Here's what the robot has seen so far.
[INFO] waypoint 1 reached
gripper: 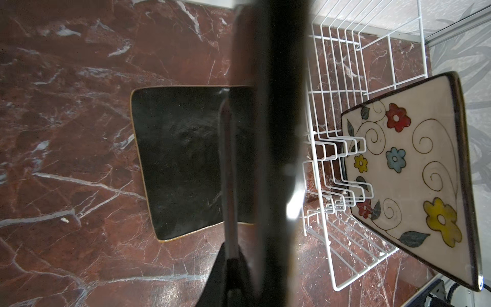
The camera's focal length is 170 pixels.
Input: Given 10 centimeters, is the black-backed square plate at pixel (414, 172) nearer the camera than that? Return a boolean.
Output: false
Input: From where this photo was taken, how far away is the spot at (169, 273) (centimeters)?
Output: roughly 25.9 centimeters
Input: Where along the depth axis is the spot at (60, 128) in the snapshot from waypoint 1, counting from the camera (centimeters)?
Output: roughly 22.0 centimeters
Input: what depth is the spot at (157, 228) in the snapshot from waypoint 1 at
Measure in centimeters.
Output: roughly 23.9 centimeters
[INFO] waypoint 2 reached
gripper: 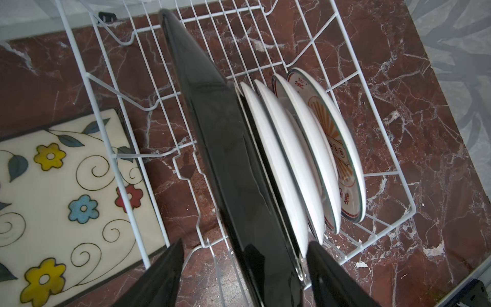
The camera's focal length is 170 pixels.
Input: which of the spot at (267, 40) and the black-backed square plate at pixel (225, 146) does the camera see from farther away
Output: the spot at (267, 40)
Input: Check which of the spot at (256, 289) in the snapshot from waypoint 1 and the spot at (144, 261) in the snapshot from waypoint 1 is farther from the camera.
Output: the spot at (144, 261) in the snapshot from waypoint 1
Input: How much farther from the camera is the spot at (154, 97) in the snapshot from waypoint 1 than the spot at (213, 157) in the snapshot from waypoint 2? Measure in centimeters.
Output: 16.7 centimeters
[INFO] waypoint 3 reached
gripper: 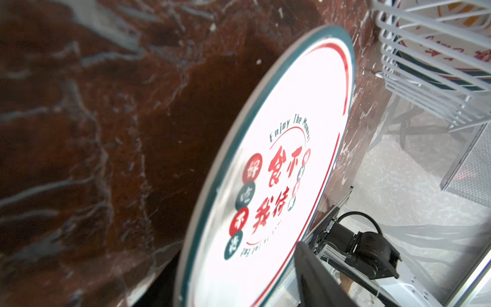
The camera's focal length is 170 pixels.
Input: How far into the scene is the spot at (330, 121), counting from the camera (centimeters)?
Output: roughly 16.3 centimeters
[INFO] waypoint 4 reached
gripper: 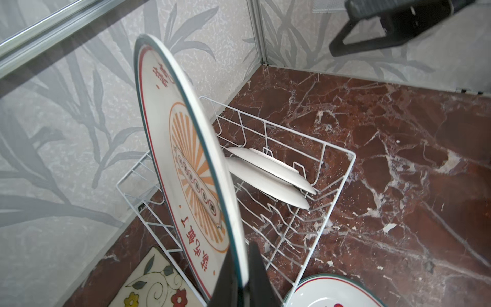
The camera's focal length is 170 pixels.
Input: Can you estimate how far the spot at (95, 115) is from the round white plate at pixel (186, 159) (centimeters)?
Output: roughly 40.1 centimeters
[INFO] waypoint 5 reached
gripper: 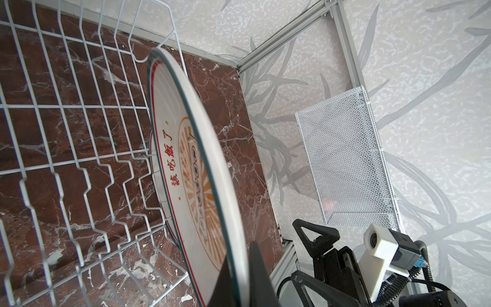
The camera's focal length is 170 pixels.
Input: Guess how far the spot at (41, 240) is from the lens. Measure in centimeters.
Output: roughly 23.6 centimeters
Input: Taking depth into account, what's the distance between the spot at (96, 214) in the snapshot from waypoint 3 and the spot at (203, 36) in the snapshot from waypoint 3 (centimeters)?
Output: roughly 7.1 centimeters
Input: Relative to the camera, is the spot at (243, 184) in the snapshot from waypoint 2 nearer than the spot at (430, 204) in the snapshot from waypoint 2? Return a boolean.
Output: true
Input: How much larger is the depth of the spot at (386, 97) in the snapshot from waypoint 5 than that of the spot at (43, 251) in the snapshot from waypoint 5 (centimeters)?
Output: roughly 25.8 centimeters
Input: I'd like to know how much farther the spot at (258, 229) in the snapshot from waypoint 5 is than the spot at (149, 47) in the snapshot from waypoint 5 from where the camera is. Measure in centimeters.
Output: roughly 17.4 centimeters
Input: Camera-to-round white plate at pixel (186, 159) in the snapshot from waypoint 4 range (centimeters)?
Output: roughly 14.7 centimeters
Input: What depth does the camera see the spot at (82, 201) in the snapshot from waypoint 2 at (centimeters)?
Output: roughly 24.0 centimeters
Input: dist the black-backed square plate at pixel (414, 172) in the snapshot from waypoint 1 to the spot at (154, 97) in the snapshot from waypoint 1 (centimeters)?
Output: roughly 37.3 centimeters
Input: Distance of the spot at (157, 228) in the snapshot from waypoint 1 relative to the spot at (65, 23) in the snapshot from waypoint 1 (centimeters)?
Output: roughly 28.2 centimeters
